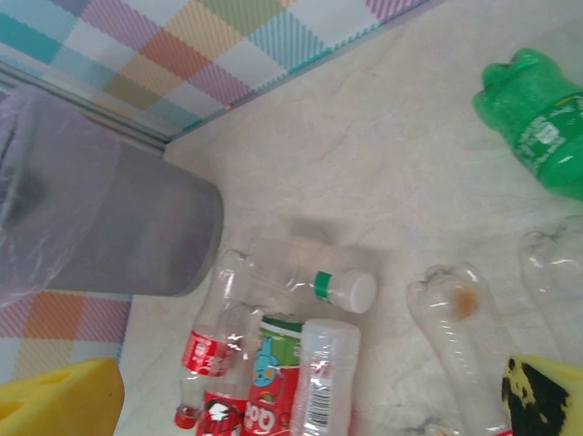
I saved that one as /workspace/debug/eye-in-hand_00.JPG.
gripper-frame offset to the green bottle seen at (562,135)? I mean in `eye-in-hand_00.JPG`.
16.4 cm right, then 2.1 cm up, then 18.0 cm forward
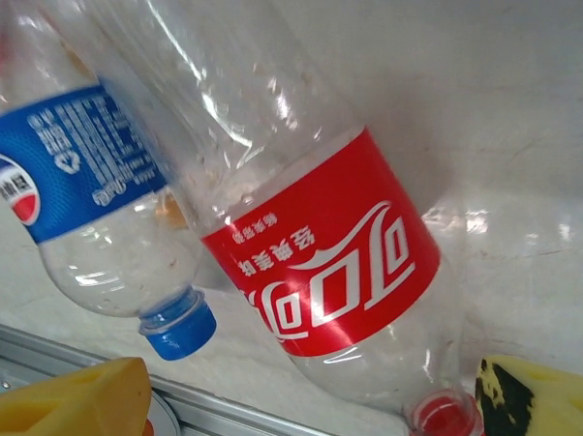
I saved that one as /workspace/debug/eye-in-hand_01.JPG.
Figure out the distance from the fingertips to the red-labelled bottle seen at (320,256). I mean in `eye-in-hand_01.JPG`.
2.9 cm
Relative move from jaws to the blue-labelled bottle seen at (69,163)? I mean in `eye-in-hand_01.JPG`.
8.0 cm left, then 3.8 cm up, then 5.4 cm forward
